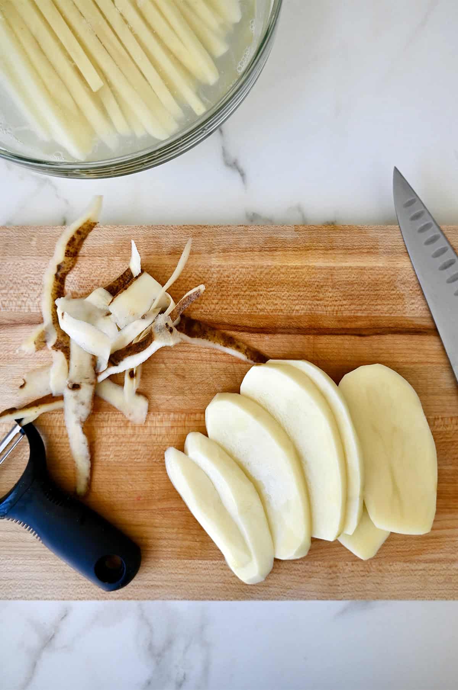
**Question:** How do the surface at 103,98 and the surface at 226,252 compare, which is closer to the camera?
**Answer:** surface at 103,98

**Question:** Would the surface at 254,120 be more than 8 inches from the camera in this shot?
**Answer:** Yes.

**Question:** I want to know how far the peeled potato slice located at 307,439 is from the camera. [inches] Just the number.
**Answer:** 15.8

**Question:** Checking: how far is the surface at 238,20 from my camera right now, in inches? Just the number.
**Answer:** 14.9

